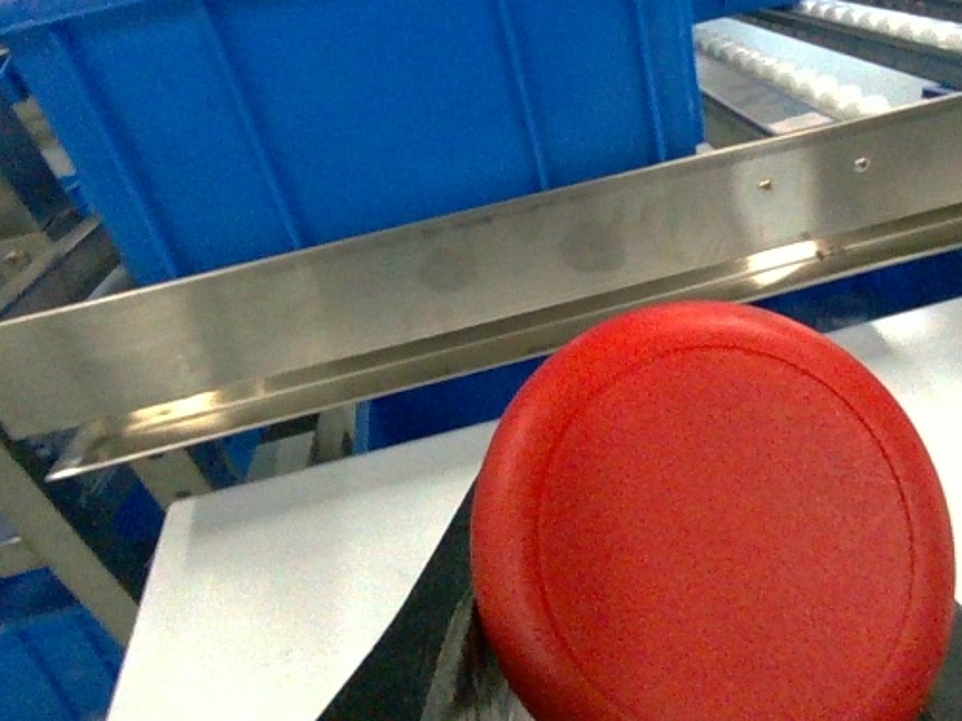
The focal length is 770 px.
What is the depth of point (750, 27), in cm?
96.9
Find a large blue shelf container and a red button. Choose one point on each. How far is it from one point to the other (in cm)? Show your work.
Large blue shelf container: pixel (387, 71), depth ≈ 38.1 cm
Red button: pixel (710, 513), depth ≈ 6.3 cm
Offset across the image ≈ 15.9 cm
Depth offset = 38.1 - 6.3 = 31.8 cm
Straight-line distance = √(offset across the image² + depth offset²) = √(15.9² + 31.8²) = 35.6 cm
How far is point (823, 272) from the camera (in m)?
0.475
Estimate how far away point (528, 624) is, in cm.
6.1
